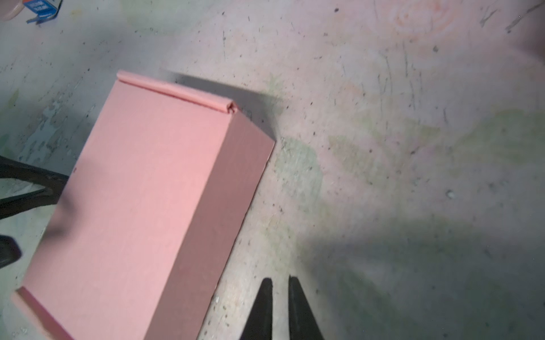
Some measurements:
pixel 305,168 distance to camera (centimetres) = 13.2
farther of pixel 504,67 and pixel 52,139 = pixel 52,139
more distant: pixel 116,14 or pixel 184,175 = pixel 116,14
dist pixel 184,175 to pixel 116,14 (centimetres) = 24.8
